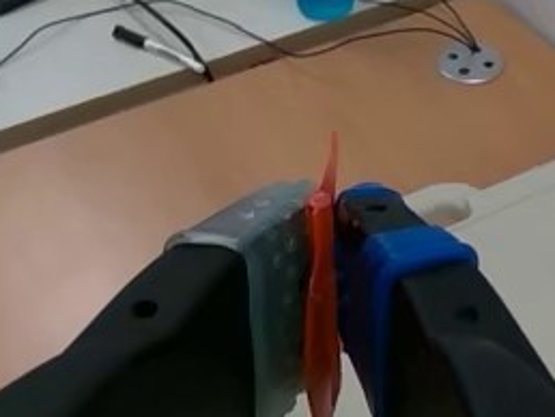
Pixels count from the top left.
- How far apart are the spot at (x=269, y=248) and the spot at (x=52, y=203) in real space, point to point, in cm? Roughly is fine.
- About 78 cm.
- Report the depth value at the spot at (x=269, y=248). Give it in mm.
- Roughly 111 mm.
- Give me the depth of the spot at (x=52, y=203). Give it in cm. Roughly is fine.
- The depth is 86 cm.
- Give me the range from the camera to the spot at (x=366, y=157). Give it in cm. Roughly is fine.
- About 85 cm from the camera.
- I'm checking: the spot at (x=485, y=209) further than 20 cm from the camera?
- Yes.
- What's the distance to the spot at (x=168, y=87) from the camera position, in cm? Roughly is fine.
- 97 cm.
